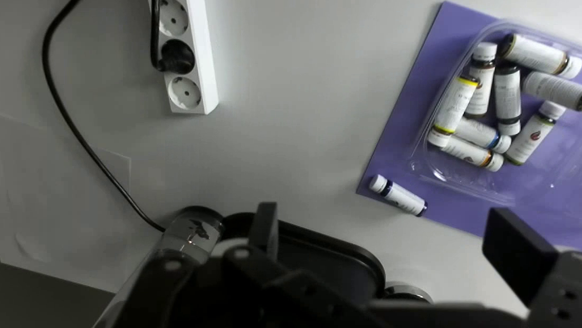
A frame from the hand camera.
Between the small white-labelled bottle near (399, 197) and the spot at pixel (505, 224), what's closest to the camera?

The spot at pixel (505, 224)

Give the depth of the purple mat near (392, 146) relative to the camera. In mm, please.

478 millimetres

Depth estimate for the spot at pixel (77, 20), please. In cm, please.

49.5 centimetres

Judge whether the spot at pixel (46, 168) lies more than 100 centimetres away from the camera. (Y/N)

N

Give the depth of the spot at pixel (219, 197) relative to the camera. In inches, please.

22.9 inches

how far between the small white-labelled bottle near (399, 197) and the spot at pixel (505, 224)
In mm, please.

350 millimetres

